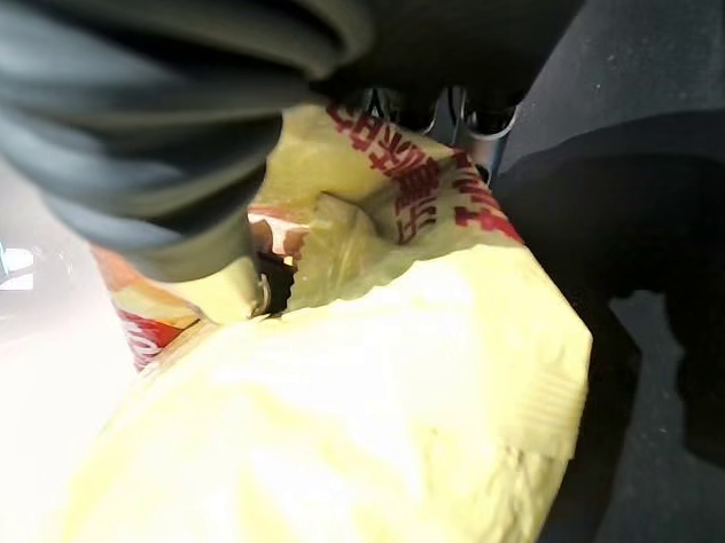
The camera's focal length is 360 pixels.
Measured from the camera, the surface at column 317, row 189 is 0.109 m away.
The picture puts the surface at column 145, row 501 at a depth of 0.065 m.
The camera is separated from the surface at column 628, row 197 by 0.137 m.
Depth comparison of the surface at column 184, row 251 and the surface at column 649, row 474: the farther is the surface at column 649, row 474.
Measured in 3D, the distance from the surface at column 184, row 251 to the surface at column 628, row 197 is 0.149 m.
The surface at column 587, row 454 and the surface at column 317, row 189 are 0.138 m apart.
